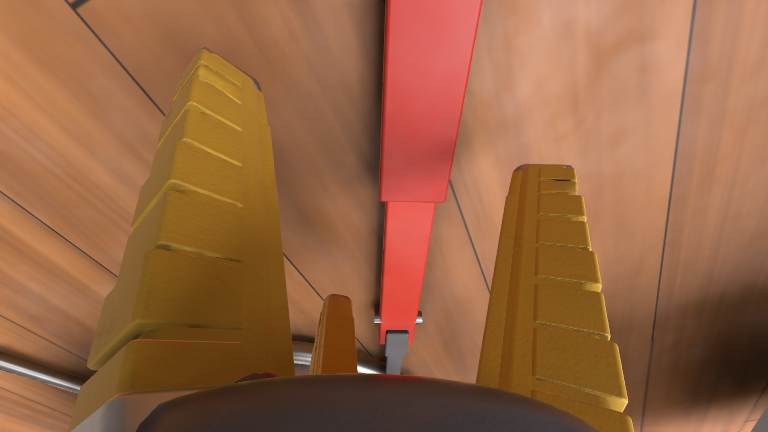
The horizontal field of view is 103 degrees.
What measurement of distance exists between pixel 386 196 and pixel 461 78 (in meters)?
0.066

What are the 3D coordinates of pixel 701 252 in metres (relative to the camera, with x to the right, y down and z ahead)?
(0.222, 0.026, 0.214)

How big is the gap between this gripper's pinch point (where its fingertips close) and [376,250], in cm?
7.8

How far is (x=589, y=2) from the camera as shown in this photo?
5.09 inches

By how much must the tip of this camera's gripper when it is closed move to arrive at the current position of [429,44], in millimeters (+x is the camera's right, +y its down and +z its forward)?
(23, -63, -15)

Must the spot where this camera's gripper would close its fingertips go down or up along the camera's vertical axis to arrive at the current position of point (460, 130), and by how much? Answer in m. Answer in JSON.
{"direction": "up", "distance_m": 0.040}

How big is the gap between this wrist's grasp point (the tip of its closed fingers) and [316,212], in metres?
0.065

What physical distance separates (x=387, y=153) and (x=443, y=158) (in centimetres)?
2.7

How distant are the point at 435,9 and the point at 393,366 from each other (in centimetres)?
25.5

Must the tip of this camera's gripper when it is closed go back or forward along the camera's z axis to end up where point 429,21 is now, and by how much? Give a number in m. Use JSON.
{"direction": "back", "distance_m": 0.019}

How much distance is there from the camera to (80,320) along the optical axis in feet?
0.810

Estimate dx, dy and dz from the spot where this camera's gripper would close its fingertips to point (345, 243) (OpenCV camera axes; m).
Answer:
(-0.020, 0.023, 0.069)

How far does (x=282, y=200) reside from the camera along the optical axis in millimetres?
184

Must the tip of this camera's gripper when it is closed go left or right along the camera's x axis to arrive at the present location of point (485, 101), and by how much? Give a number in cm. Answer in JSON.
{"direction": "right", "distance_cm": 5.6}

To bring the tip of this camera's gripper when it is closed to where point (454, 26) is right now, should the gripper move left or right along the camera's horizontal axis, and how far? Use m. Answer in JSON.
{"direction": "right", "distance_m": 0.032}

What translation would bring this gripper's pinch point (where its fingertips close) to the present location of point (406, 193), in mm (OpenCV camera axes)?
(17, -7, 25)

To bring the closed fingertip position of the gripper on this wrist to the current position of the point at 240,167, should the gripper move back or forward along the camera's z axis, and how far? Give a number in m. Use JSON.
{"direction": "back", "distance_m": 0.065}

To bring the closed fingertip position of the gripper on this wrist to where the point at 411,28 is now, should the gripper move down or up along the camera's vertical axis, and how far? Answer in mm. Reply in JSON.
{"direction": "up", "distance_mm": 67}

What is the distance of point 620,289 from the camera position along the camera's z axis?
236 mm

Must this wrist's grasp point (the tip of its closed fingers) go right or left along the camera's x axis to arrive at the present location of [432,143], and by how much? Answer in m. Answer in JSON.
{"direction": "right", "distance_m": 0.028}
